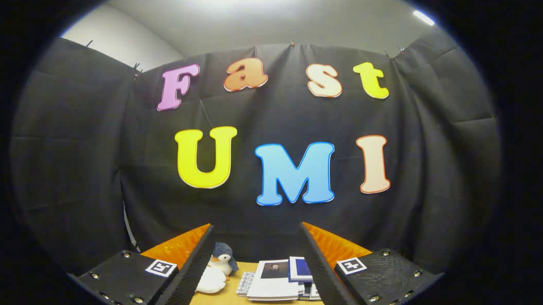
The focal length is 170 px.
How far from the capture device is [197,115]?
78.0 cm

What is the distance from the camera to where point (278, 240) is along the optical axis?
2.223ft

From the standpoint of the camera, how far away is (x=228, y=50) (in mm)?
824

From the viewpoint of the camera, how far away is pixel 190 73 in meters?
0.822

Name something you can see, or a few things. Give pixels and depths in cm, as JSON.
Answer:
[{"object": "plush penguin", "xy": [220, 267], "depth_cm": 47.7}, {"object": "black cloth wall", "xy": [251, 216], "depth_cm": 70.1}]

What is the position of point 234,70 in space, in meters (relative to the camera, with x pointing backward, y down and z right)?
(-0.797, -0.514, -0.188)

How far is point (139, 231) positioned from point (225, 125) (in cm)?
97.9

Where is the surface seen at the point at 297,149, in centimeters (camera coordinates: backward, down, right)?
(-72.4, -1.3, 11.2)

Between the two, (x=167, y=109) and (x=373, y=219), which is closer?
(x=373, y=219)

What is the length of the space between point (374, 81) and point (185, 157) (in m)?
1.135

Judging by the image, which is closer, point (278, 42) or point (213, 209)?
point (213, 209)

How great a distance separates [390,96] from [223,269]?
1.264m

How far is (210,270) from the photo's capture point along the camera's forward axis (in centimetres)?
43.2

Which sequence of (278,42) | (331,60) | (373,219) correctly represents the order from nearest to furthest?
(373,219)
(331,60)
(278,42)

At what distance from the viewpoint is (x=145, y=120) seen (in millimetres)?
808

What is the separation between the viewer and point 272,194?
0.703m

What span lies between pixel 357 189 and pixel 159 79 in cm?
136.1

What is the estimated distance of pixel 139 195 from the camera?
0.758 m
